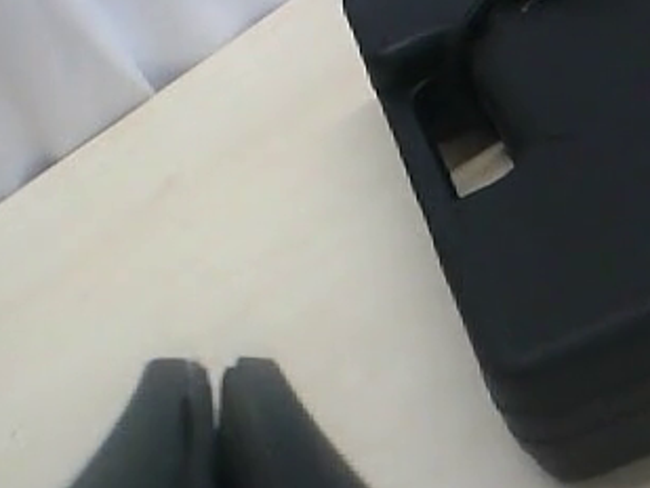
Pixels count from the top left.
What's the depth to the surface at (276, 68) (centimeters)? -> about 62.3 cm
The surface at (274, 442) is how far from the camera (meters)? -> about 0.094 m
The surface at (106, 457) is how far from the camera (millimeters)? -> about 89 mm
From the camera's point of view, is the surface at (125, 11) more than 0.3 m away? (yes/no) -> yes
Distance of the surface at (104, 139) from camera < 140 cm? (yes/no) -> yes
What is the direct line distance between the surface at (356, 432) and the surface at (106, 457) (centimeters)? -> about 29.9 cm
